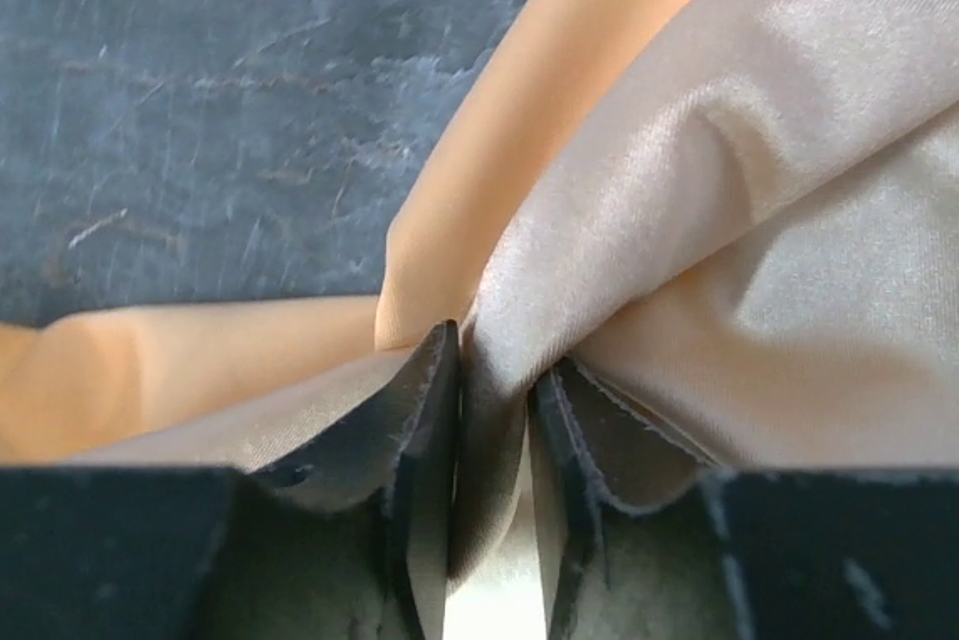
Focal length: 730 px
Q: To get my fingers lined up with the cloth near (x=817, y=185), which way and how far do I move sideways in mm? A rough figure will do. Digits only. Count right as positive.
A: +52
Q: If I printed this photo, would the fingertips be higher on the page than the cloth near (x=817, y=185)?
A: no
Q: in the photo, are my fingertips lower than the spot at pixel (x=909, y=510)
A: no
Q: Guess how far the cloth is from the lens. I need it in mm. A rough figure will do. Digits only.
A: 116
